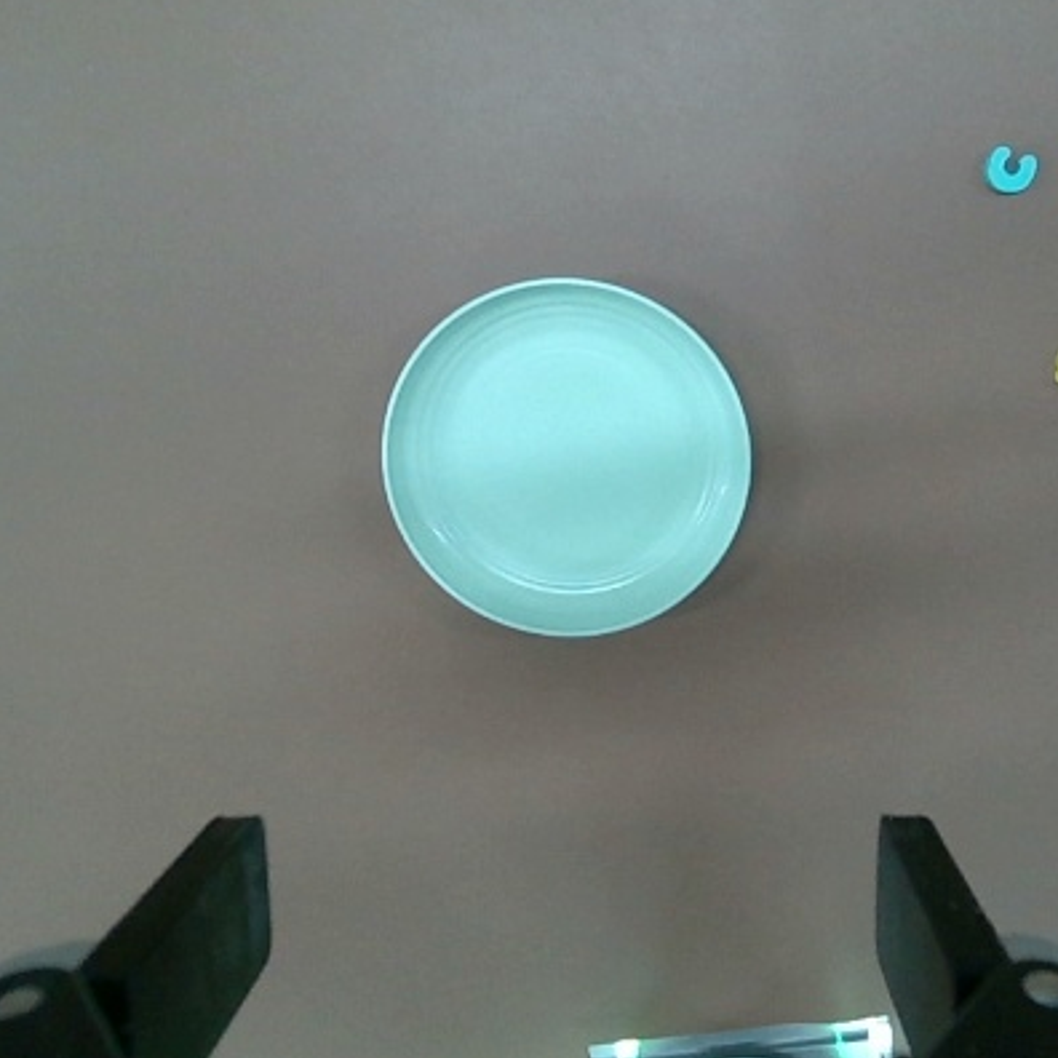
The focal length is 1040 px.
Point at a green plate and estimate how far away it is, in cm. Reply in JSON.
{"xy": [570, 458], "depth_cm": 57.6}
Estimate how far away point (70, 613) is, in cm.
61.0
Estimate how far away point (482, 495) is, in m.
0.581
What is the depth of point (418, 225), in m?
0.556
